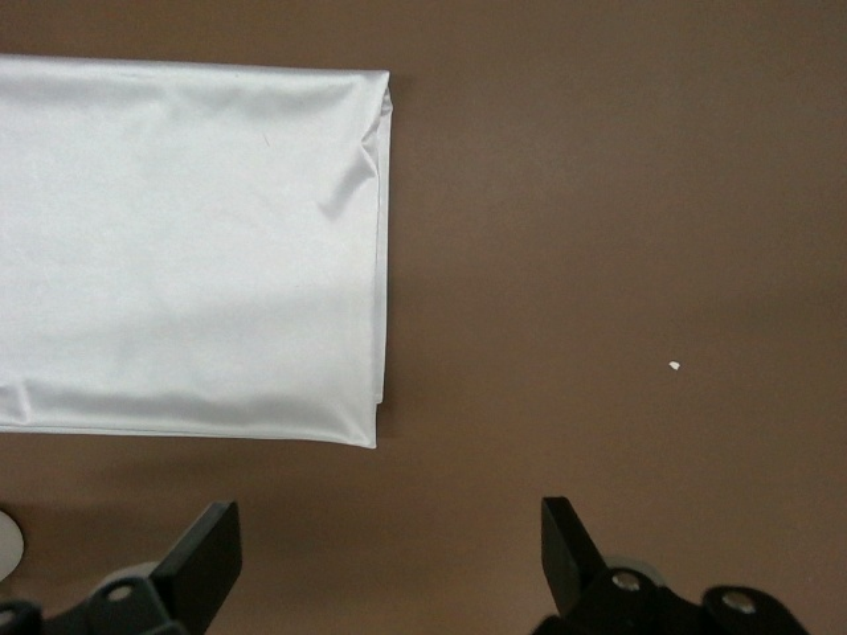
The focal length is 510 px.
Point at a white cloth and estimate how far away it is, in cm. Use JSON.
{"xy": [195, 208], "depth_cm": 47.5}
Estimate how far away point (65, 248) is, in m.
0.480
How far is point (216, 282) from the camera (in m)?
0.487
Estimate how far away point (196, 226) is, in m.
0.478
